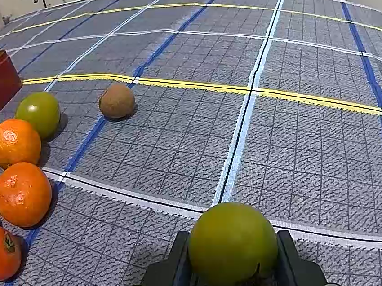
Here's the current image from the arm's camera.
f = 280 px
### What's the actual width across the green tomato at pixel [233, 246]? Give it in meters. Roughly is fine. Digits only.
0.03

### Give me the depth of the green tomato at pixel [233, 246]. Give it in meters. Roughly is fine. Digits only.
0.09

